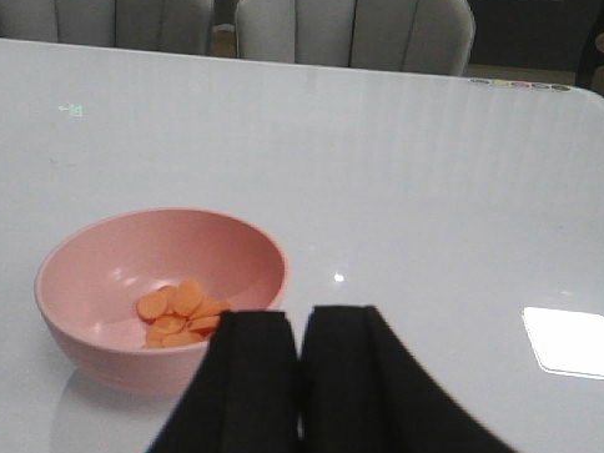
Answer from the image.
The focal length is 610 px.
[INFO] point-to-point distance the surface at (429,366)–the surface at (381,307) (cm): 5.6
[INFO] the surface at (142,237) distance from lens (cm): 38.9
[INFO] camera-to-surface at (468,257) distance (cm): 47.4
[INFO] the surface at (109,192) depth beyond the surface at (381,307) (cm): 10.7
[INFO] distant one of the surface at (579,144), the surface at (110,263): surface at (579,144)
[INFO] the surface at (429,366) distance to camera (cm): 36.9
